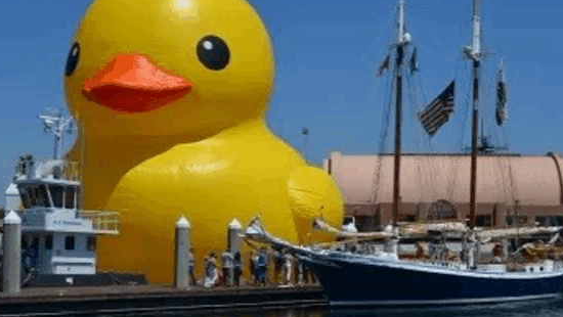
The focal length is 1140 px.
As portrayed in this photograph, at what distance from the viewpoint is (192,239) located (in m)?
31.6

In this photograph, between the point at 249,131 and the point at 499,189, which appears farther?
the point at 499,189

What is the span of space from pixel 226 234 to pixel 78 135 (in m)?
5.43

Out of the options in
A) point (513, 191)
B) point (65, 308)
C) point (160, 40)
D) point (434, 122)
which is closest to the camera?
point (65, 308)

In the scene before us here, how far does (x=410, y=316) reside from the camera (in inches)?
1239

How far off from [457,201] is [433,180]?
99.1 inches

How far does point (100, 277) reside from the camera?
30.4 meters

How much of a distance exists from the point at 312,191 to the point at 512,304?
10125 millimetres

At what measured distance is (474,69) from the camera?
146 feet

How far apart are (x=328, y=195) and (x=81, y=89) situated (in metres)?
7.62

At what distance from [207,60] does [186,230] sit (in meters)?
5.02

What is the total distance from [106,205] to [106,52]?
4.20m

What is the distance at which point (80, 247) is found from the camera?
29999 millimetres

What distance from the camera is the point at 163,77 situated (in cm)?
3108

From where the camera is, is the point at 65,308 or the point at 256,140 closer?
the point at 65,308

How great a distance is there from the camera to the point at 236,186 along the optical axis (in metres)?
31.3

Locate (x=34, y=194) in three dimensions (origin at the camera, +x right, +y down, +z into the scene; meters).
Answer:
(-6.47, 0.95, 30.02)

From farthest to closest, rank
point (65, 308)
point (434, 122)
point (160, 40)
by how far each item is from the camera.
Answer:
point (434, 122) → point (160, 40) → point (65, 308)

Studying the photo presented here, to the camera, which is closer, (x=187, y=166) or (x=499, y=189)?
(x=187, y=166)

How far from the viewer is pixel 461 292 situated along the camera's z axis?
35.9m

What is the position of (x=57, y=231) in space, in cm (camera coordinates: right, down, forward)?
(-573, 187, 2938)

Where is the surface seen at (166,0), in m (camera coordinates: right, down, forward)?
(-3.21, -4.40, 31.89)

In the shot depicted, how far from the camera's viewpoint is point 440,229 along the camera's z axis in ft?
127
